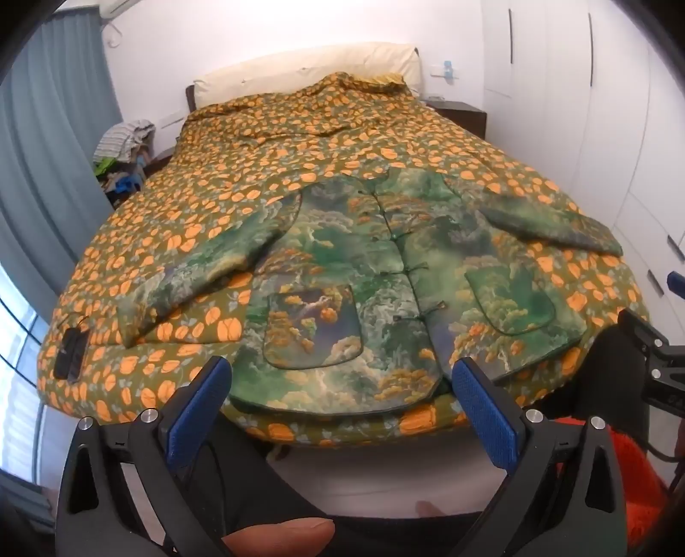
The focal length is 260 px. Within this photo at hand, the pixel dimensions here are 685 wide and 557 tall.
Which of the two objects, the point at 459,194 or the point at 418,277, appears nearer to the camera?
the point at 418,277

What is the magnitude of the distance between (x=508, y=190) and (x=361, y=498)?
40.41 inches

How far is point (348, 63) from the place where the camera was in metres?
1.377

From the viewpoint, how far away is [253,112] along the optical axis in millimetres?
1394

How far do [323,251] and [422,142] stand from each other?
0.757m

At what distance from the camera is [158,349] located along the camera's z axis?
40.8 centimetres

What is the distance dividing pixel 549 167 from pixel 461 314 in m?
1.702

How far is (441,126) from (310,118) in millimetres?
729

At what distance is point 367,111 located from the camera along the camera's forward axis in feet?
4.134

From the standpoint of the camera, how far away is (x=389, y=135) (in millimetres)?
1040

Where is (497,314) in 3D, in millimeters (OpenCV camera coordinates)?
(243, 49, 355)

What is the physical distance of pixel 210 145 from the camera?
133.1 centimetres

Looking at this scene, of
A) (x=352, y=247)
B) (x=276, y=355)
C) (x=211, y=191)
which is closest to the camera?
(x=276, y=355)

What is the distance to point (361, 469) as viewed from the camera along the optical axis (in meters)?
0.671

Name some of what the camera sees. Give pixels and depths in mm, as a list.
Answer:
- green padded jacket [373, 256]: 486 mm
- orange-patterned quilt [300, 149]: 1035 mm

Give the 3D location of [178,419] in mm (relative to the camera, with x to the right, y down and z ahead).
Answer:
(-52, 44, 66)

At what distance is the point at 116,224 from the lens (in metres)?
0.829

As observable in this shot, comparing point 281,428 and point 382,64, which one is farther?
point 382,64
